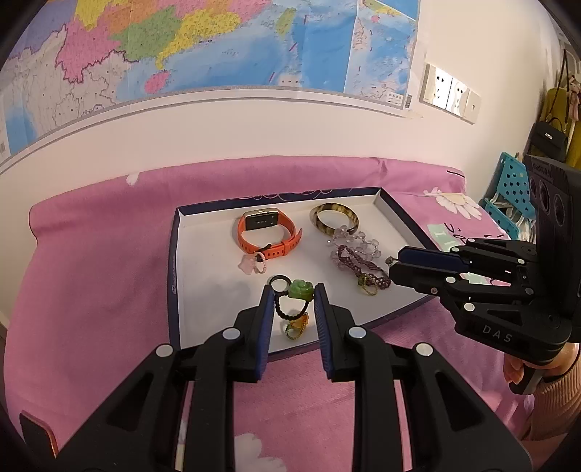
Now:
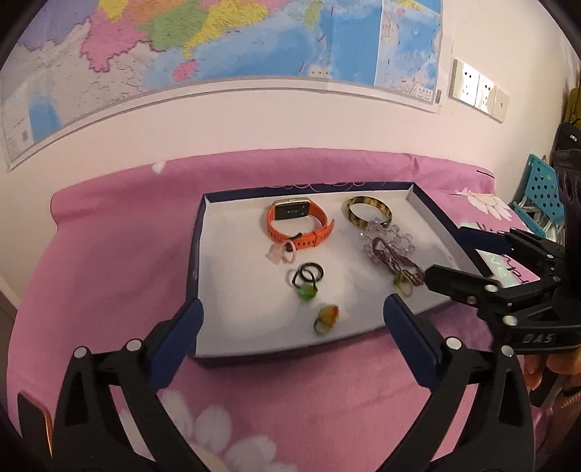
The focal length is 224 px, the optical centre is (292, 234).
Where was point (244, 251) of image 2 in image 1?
[218, 262]
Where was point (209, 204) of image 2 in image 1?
[182, 217]
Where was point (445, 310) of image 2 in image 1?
[411, 312]
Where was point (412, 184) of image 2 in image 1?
[379, 189]
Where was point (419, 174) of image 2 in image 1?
[387, 178]
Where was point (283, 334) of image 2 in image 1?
hidden
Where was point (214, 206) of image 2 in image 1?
[187, 218]
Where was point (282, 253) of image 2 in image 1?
[253, 264]
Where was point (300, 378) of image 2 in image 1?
[276, 379]
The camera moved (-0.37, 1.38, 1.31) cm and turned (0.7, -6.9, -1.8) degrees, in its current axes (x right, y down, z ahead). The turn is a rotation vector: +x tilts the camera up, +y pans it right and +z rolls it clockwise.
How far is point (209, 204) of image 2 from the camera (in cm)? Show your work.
Match in image 1: (182, 217)
Lens distortion: too large to triangulate
Depth by eye: about 24.9 cm
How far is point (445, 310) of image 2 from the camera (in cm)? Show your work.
Match in image 1: (411, 312)
Lens distortion: too large to triangulate
Depth by eye: about 17.4 cm
